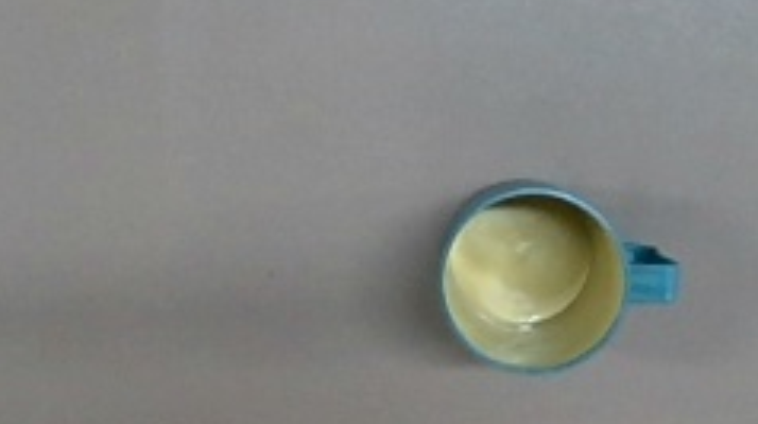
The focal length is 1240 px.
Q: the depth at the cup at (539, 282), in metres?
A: 0.630 metres
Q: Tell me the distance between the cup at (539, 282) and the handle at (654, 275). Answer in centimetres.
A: 6.1 centimetres
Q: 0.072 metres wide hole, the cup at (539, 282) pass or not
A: no
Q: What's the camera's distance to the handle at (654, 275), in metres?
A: 0.599 metres
